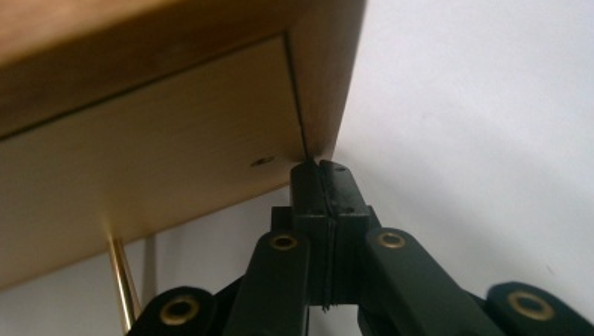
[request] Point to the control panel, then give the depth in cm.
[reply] control panel not visible
[request] Find the depth of the thin brass leg. In cm, please. No need to be exact.
[reply] 13 centimetres
[request] Determine whether the spot at (466, 30) is located at a distance greater than 7 centimetres from the camera.
[reply] yes
